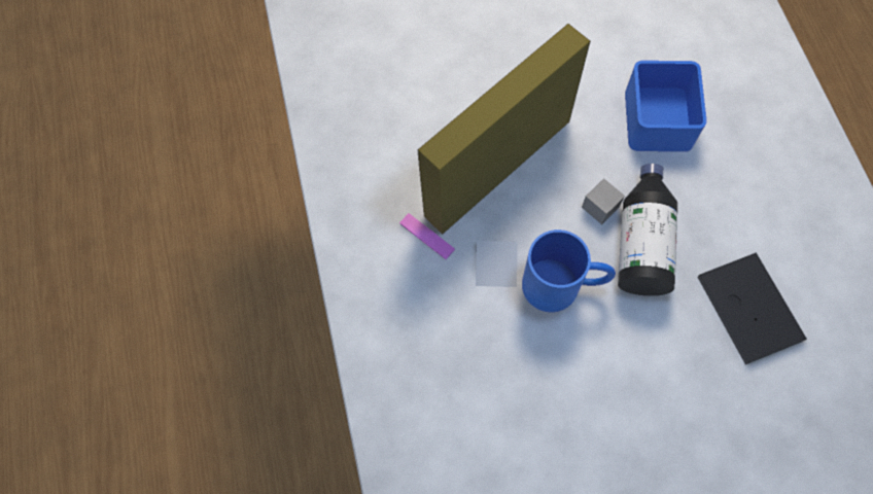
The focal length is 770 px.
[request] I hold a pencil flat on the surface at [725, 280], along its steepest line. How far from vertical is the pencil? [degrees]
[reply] 90°
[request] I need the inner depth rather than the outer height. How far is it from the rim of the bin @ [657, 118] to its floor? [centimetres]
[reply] 5.9 cm
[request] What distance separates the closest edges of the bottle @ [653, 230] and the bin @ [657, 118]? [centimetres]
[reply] 4.4 cm
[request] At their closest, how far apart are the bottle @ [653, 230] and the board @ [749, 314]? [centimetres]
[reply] 4.1 cm
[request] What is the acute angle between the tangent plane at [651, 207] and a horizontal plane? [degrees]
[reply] 10°
